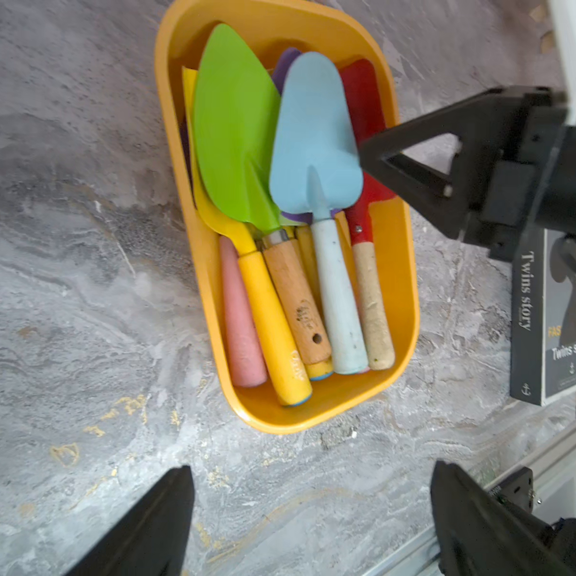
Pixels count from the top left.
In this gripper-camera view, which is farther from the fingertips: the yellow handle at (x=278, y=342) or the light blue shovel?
the light blue shovel
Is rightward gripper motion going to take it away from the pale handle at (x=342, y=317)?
no
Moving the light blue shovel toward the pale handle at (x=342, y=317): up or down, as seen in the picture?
down
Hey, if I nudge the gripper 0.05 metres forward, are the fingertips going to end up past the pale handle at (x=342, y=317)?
no
